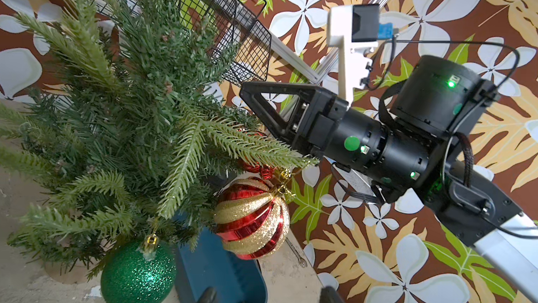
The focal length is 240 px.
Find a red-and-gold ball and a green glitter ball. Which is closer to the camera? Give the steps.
Red-and-gold ball: pixel (251, 210), depth ≈ 22.1 cm
Green glitter ball: pixel (137, 280), depth ≈ 18.3 cm
Depths: 18.3 < 22.1
Answer: green glitter ball
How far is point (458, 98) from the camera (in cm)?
20.6
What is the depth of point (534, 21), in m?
0.544
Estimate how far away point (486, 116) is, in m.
0.581
